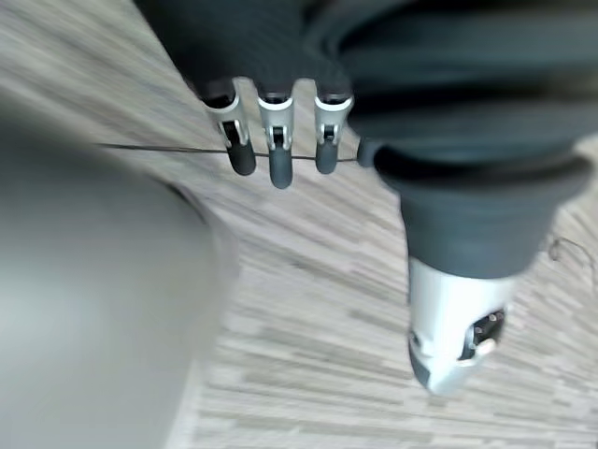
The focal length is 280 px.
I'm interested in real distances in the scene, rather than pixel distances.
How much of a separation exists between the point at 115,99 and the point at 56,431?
0.53m

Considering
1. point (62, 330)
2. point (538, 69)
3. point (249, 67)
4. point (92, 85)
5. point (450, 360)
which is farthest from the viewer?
point (92, 85)

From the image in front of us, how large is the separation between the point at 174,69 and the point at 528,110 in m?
0.62

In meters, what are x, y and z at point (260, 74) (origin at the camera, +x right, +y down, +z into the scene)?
(-0.021, -0.068, 0.125)

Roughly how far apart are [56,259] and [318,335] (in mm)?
662

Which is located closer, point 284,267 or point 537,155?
point 537,155

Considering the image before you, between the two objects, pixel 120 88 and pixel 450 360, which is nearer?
pixel 450 360

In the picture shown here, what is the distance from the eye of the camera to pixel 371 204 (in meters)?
0.80

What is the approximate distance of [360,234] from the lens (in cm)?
78.9

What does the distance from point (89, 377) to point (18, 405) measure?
33 mm

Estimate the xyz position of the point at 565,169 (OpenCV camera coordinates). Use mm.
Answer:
(111, -26, 122)

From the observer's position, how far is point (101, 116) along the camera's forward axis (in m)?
0.50

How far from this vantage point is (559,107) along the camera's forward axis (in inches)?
4.04

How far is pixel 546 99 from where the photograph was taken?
0.337 ft

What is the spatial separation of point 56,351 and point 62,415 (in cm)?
3.8

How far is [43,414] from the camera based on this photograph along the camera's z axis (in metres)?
0.14

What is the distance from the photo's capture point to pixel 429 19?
0.10 m

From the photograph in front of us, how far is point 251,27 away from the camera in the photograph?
0.11 metres

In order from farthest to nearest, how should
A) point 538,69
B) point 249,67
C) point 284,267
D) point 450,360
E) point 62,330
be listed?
point 284,267
point 450,360
point 62,330
point 249,67
point 538,69

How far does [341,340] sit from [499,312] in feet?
2.02

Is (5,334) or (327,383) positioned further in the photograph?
(327,383)

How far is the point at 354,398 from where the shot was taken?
0.80 m

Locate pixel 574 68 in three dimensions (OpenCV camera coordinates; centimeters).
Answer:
(9.3, -5.6, 9.8)
